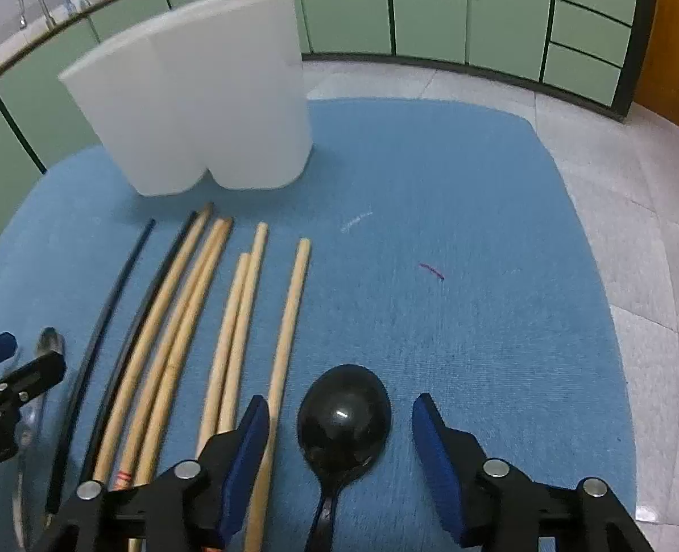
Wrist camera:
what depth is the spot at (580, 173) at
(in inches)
37.8 in.
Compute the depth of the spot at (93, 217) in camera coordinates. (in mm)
245 mm.
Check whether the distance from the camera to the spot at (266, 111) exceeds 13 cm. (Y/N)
Y.
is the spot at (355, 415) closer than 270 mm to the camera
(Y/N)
Y.
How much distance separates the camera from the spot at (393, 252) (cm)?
17.9 cm.
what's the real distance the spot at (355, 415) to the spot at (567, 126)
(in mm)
1560 mm.
